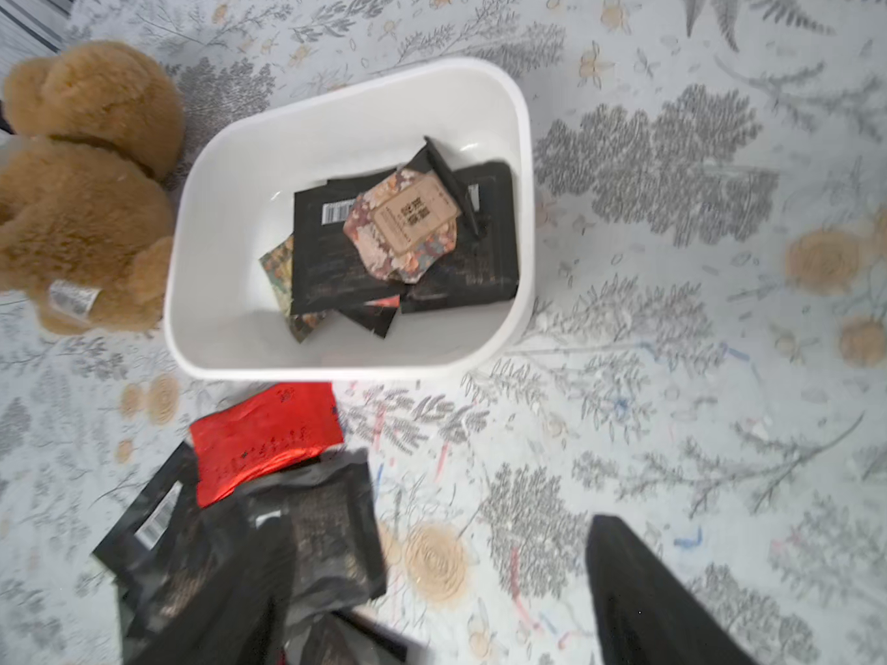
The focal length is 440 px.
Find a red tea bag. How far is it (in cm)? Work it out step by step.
Position in the image: (275, 430)
Endpoints: (198, 465), (334, 402)
Apparent span = sqrt((334 - 198)^2 + (465 - 402)^2) = 150 px
Physical span: about 10.0 cm
Depth = focal length * physical span / apparent span = 440 * 10.0 / 150 = 29.3 cm
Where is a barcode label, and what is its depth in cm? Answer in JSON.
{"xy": [154, 527], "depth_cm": 28.6}
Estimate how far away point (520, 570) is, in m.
0.23
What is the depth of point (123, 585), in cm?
27.8
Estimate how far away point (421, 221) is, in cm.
27.7
